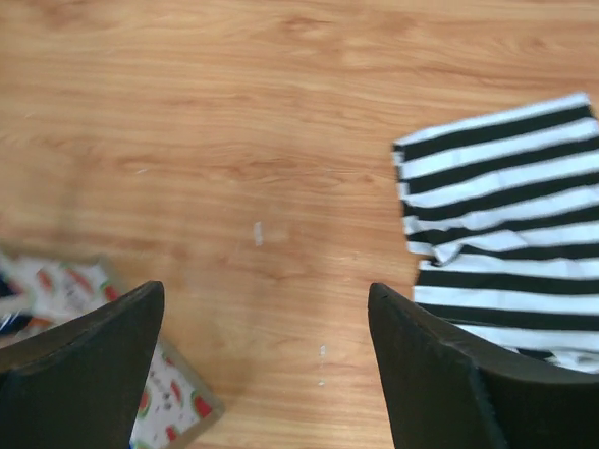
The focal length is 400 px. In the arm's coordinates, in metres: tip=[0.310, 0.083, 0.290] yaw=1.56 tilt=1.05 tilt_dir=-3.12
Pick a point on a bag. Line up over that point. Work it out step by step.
Bag: at (55, 295)
Where the gripper would land: (288, 307)
Gap right in the picture ~ -0.189 m
Gap up in the picture ~ 0.006 m
Picture right, in the arm's axes = (cos(yaw), sin(yaw)) = (cos(1.56), sin(1.56)) = (0.011, 1.000)
Picture up, in the arm's axes = (-sin(yaw), cos(yaw)) = (-1.000, 0.011)
Move = gap right * picture right + gap up * picture up = -0.189 * (0.011, 1.000) + 0.006 * (-1.000, 0.011) = (-0.008, -0.189) m
Target = tip + move = (0.310, 0.083) + (-0.008, -0.189) = (0.302, -0.106) m
Length of the move = sqrt((-0.008)**2 + (-0.189)**2) = 0.189 m
Lined up already (within 0.02 m)? 0.189 >= 0.02, so no
